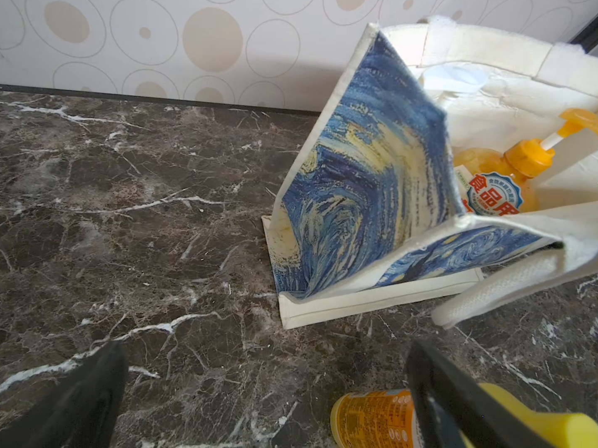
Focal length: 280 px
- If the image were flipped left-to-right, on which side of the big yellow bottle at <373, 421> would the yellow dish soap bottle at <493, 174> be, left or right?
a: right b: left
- b
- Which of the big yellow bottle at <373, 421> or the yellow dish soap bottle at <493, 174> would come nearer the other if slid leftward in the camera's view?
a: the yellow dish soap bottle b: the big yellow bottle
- a
